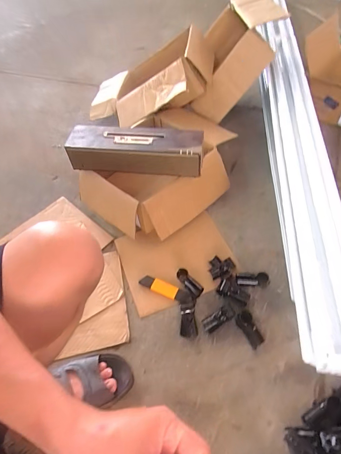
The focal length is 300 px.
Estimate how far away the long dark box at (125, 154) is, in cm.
84.1
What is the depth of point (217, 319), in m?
0.690
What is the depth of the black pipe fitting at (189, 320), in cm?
70.9
